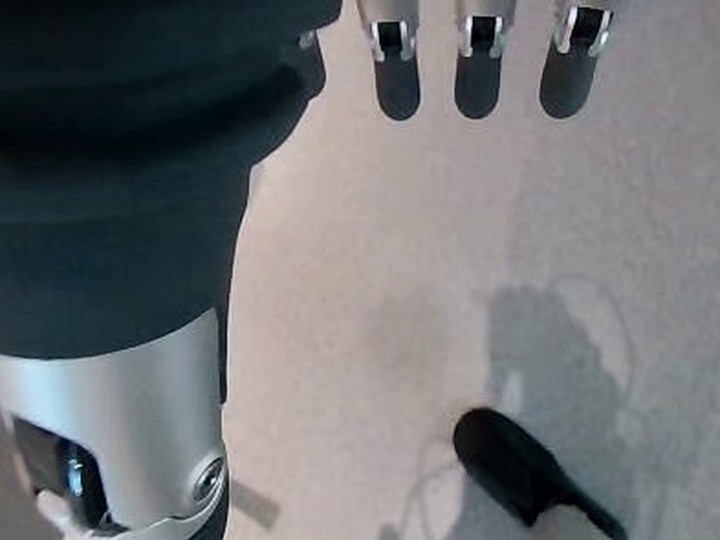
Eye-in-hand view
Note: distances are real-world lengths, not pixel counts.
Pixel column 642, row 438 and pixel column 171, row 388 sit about 58.0 cm from each other.
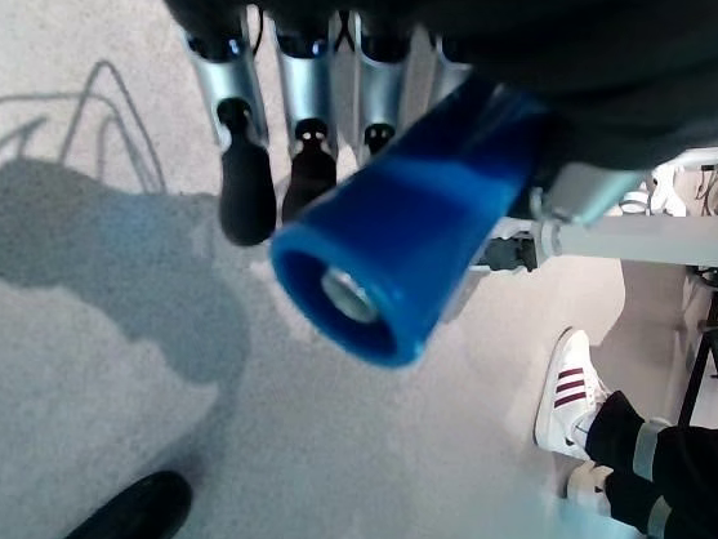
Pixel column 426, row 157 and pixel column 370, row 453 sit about 55.2 cm from each other.
